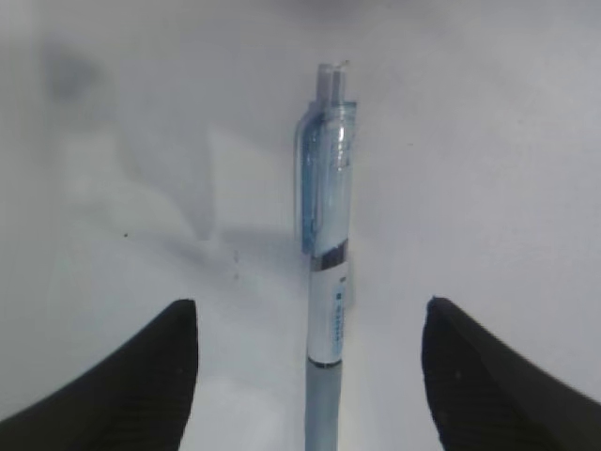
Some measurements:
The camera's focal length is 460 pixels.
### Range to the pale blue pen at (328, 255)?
14.3 cm

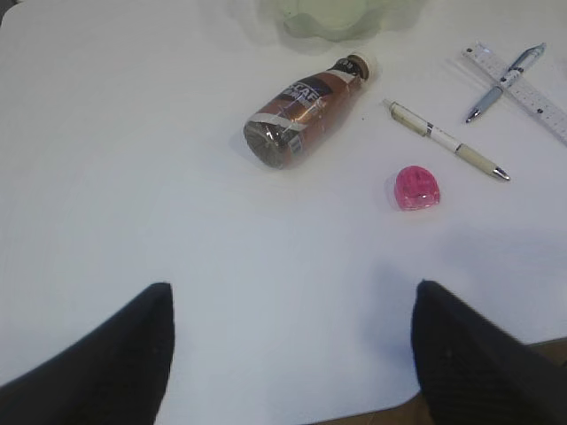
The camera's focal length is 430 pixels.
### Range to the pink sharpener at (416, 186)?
40.6 cm

